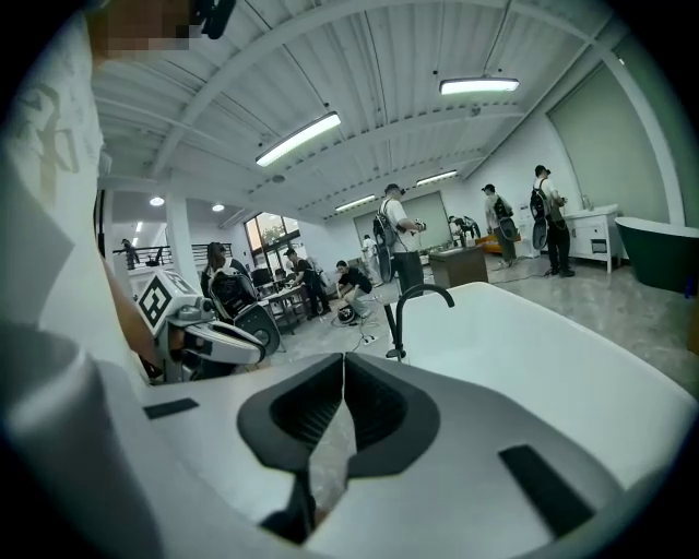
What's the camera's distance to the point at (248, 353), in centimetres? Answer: about 17.7 centimetres
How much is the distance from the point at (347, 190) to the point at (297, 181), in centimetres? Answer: about 171.4 centimetres
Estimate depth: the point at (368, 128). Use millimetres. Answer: about 2093 millimetres
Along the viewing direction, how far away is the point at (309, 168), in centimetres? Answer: about 253.5 centimetres
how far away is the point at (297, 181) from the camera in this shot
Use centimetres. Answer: about 312.9 centimetres
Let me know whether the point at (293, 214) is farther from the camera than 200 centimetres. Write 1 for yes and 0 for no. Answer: 1
